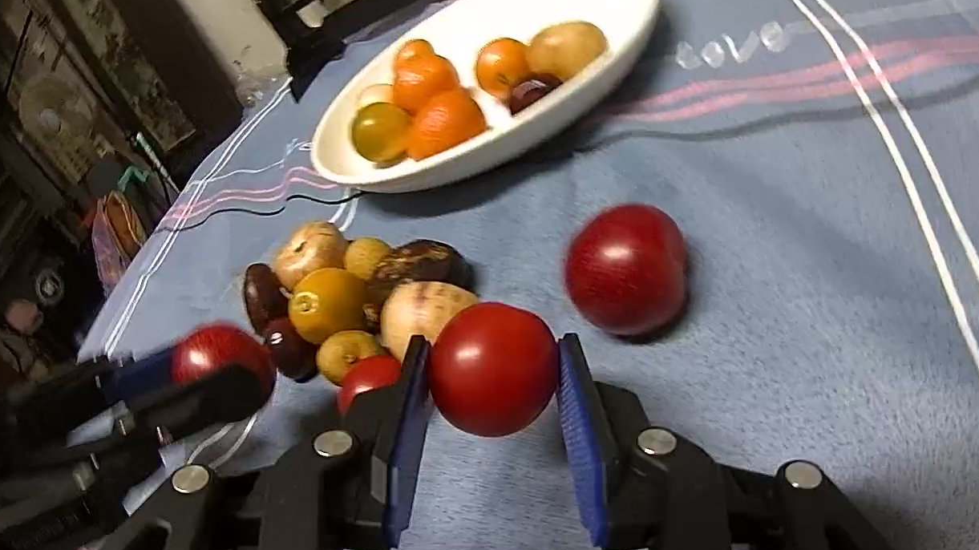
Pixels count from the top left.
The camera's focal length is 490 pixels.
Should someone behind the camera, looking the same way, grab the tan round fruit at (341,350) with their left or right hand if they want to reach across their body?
Right.
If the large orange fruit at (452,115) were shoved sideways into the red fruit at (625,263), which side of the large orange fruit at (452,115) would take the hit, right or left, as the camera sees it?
Right.
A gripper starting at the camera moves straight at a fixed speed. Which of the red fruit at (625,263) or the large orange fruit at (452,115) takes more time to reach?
The large orange fruit.
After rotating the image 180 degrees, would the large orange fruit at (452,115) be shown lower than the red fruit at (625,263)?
Yes.
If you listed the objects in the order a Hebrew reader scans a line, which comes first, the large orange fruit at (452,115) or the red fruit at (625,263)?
The red fruit.
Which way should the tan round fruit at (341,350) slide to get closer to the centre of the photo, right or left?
Right.
